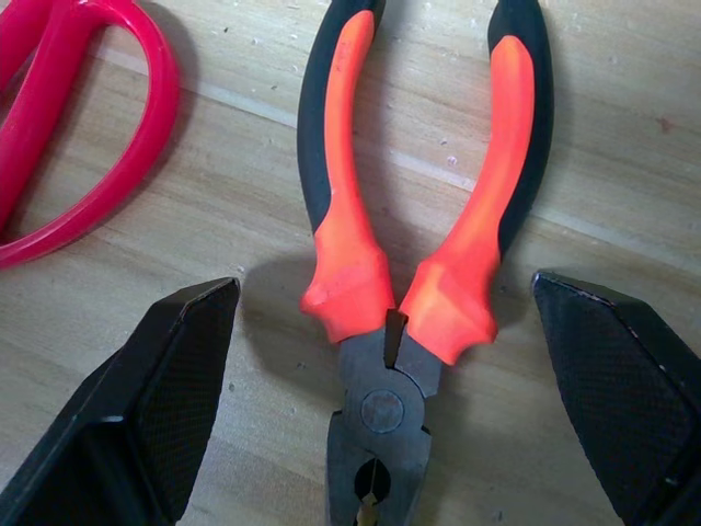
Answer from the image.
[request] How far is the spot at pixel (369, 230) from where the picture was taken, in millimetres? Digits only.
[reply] 96
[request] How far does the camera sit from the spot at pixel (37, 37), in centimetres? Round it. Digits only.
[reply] 12
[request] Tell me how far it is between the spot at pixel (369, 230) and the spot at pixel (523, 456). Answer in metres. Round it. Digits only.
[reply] 0.06
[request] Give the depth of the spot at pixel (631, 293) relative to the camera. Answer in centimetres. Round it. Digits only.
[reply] 10
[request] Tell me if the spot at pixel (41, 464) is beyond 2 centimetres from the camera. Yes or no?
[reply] yes
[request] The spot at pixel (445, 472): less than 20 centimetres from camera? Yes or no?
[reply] yes
